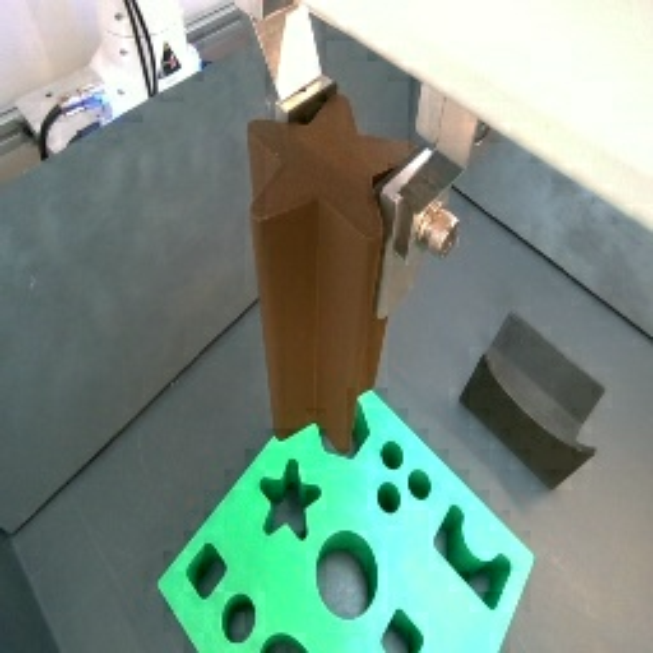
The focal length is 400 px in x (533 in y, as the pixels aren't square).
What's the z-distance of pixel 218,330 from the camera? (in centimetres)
~48.4 cm
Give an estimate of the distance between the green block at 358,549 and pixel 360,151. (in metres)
~0.308 m
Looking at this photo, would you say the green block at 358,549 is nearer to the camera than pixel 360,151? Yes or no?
no
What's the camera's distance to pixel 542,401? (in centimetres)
~47.2 cm
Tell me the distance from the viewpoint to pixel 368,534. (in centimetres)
~34.8 cm
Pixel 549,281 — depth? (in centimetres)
~56.2 cm
